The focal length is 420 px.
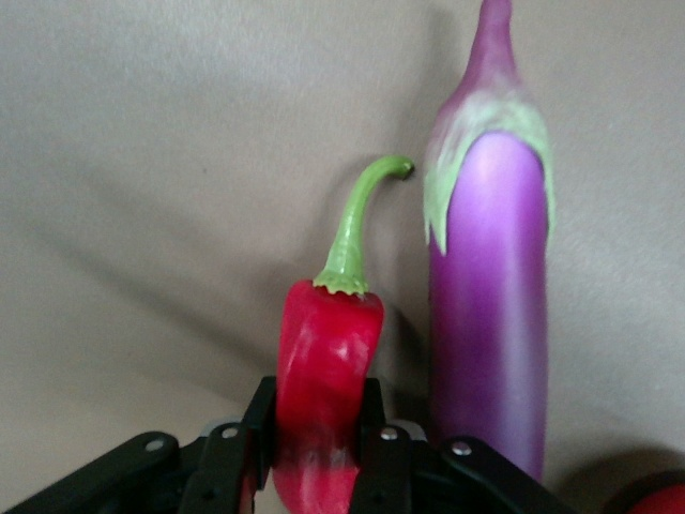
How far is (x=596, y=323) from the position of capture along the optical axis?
0.155 m

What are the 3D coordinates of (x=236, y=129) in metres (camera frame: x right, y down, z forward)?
(-0.038, -0.046, 0.144)

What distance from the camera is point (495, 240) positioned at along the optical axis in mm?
113

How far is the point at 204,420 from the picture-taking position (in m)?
0.169

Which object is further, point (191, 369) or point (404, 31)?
point (191, 369)

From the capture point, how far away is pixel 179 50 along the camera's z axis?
140mm

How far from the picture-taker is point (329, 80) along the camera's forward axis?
140mm

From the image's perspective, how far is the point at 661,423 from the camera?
0.163m

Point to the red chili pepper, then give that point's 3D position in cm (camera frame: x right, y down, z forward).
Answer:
(328, 343), at (-0.5, 2.4, 12.1)

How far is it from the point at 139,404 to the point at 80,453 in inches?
1.43

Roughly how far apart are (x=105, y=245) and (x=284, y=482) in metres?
0.106

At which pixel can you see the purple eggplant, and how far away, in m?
(490, 312), 0.117 m

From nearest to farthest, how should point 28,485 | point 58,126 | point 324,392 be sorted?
point 324,392 < point 58,126 < point 28,485

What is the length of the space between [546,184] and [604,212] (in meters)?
0.048

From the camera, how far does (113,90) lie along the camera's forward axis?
14.3 centimetres

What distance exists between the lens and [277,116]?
0.143 m

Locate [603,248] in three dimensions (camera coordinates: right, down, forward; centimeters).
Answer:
(9.3, -0.5, 14.9)

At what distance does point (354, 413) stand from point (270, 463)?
36 millimetres

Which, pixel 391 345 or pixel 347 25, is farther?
pixel 391 345
